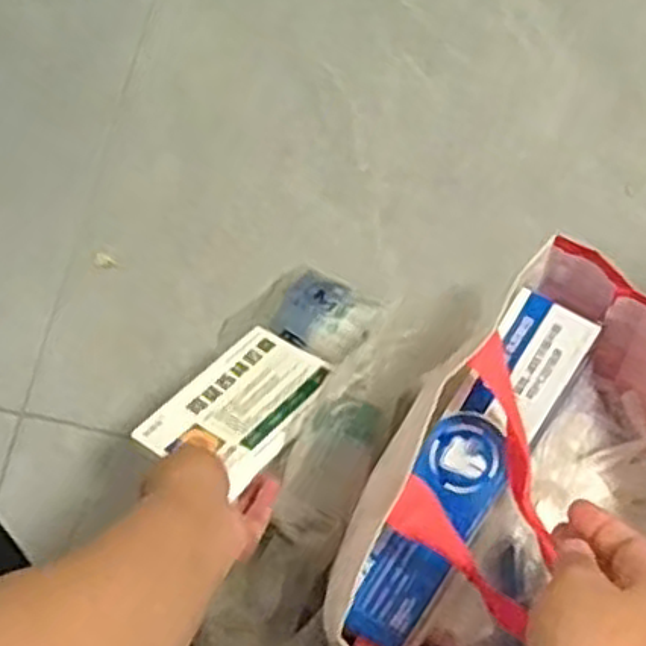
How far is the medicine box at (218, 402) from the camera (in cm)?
64.8
